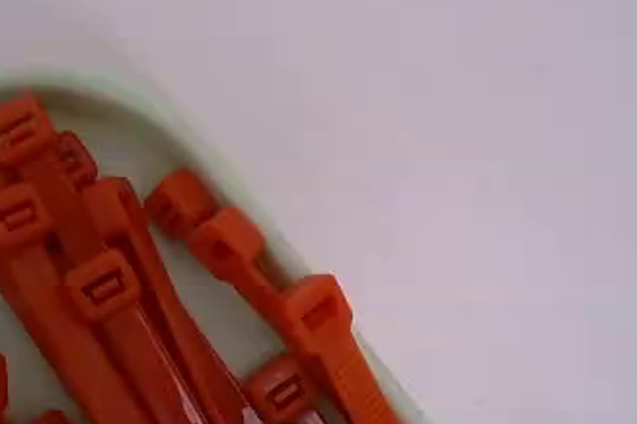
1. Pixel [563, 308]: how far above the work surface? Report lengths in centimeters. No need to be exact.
0 cm
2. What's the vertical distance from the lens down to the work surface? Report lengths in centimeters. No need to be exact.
12 cm
